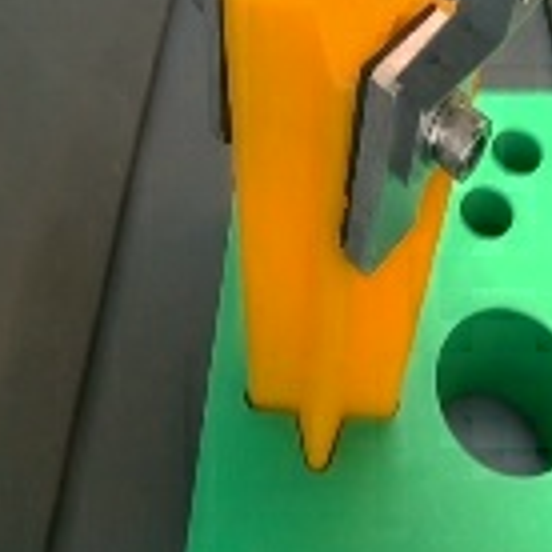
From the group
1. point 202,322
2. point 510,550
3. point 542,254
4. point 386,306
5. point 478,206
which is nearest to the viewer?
point 386,306

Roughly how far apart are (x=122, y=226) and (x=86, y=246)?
30mm

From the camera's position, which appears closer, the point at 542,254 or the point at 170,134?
the point at 542,254

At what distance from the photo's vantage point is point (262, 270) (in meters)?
0.167

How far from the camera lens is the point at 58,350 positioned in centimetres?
28.5

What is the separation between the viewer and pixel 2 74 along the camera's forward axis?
30.6 centimetres

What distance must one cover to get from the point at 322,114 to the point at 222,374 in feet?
0.397

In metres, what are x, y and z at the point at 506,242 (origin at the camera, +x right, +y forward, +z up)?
(0.092, 0.252, 0.010)

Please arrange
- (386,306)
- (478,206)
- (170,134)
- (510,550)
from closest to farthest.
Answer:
1. (386,306)
2. (510,550)
3. (478,206)
4. (170,134)

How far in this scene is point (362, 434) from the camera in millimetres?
219

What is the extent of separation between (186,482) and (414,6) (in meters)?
0.191

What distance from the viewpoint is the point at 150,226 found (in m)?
0.337

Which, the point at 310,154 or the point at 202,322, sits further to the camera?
the point at 202,322

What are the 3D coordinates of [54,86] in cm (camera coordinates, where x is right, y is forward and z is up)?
(-11.7, 32.9, 7.5)

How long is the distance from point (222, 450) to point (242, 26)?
5.03 inches

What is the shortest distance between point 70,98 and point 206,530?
20.4cm

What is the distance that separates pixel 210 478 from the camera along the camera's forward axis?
21.6cm

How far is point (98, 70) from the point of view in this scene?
35.7 cm

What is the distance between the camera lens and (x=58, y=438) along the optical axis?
0.893 ft

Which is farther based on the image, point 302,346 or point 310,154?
point 302,346

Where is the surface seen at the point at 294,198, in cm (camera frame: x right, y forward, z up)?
(0.4, 14.7, 1.4)

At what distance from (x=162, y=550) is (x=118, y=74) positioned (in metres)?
0.214

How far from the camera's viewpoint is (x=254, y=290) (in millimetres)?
173
